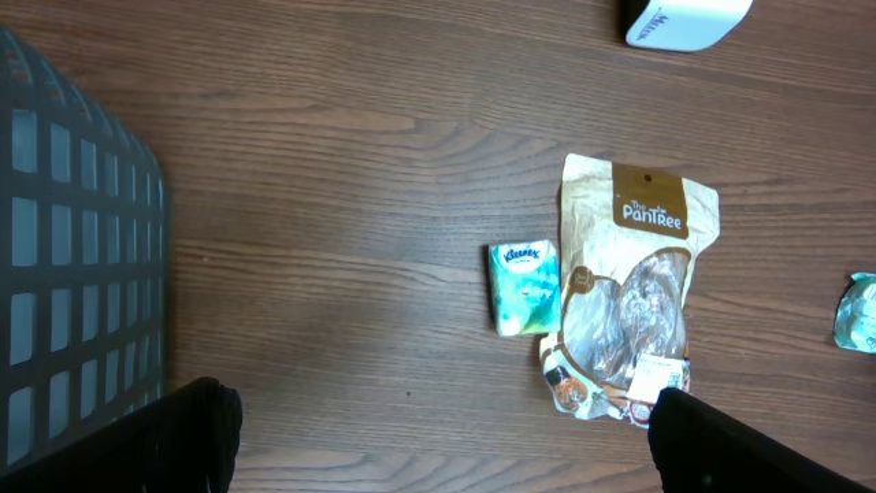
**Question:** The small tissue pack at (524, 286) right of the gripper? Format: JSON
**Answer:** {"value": true}

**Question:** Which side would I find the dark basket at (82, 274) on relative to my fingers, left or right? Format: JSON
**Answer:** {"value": "left"}

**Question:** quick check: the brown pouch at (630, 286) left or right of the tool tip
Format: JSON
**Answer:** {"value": "right"}

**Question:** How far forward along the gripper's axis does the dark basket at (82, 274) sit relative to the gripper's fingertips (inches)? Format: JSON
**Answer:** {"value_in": 4.5}

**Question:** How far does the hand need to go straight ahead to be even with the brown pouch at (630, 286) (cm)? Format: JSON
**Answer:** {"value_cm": 25.3}

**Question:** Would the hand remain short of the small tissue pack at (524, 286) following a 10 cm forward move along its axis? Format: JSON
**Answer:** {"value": true}

